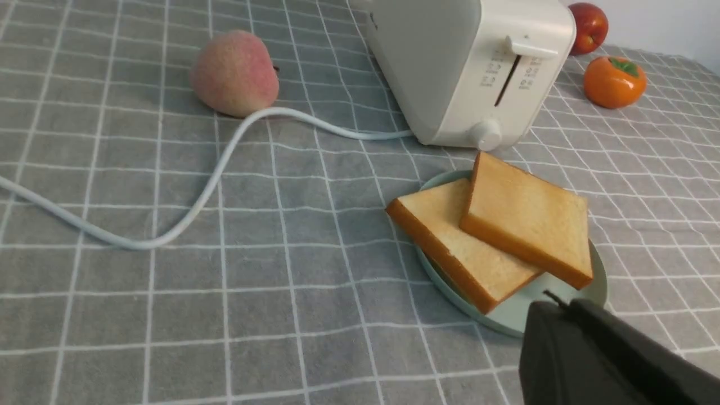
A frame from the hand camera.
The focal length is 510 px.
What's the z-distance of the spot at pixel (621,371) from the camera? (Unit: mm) Somewhere near 89 mm.
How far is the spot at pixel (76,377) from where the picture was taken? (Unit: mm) 288 mm or so.
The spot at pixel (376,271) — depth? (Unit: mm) I'd say 413 mm.
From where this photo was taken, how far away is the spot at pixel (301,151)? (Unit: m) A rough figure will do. The camera is 0.49 m from the spot at pixel (301,151).
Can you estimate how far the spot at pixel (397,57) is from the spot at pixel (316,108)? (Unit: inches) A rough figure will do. It's about 4 in.
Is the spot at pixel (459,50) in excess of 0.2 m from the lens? Yes
